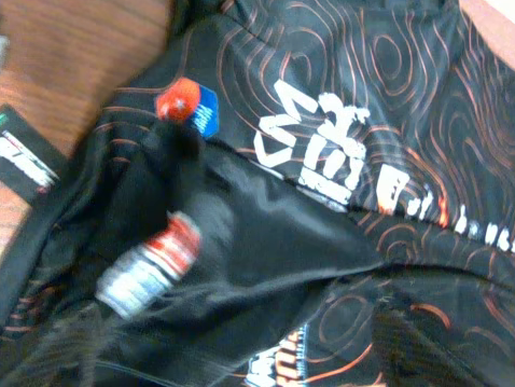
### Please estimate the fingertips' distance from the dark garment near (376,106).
About 23.2 cm.

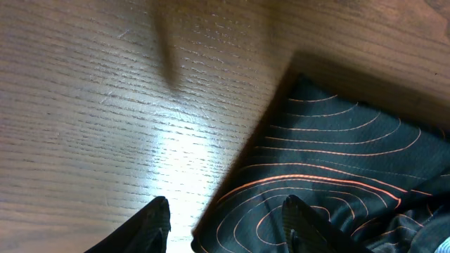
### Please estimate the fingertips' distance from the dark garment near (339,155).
About 10.0 cm.

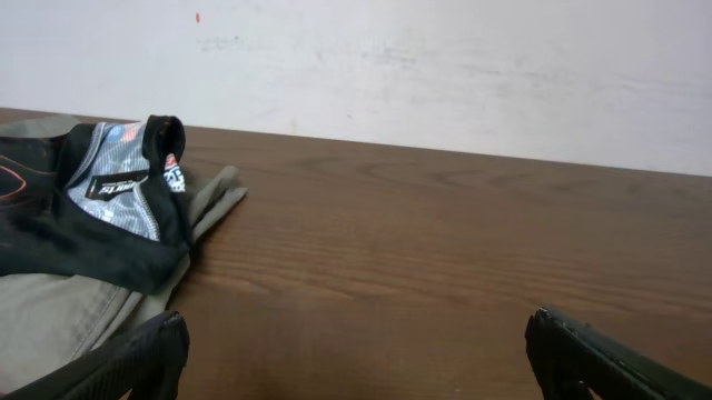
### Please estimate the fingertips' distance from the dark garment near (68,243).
About 23.7 cm.

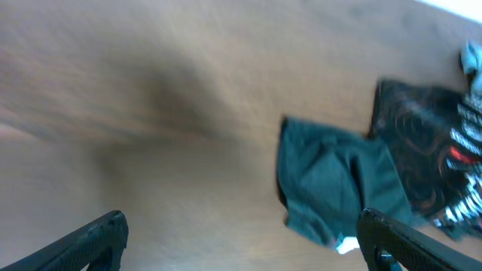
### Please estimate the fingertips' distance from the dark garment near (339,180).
About 22.4 cm.

